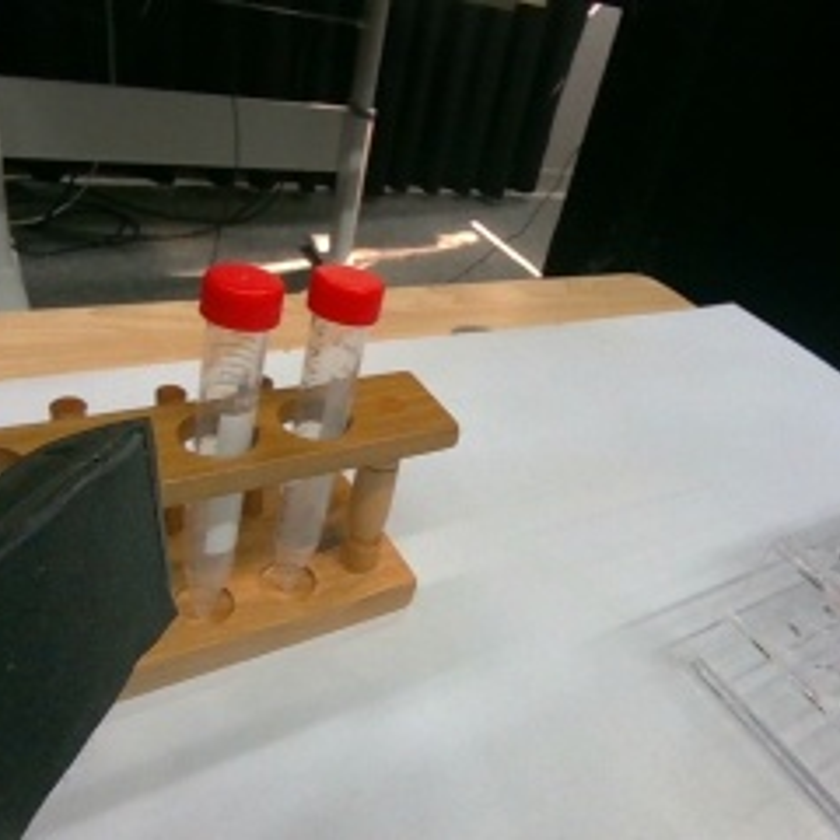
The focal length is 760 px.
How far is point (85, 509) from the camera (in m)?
0.067
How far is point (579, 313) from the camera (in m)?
0.600
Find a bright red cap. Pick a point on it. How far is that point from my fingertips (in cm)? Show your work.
Where the fingertips would meet: at (535, 465), depth ~ 11.2 cm
Bright red cap: at (239, 306), depth ~ 19.2 cm
Forward = object depth - fingertip depth = 19.2 - 11.2 = 8.0 cm
Right of the fingertips ~ -6.7 cm
Down from the fingertips ~ -3.5 cm
Straight-line distance = sqrt(forward**2 + right**2 + down**2) = sqrt(8.0**2 + (-6.7)**2 + (-3.5)**2) = 11.0 cm
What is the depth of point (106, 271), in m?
1.618
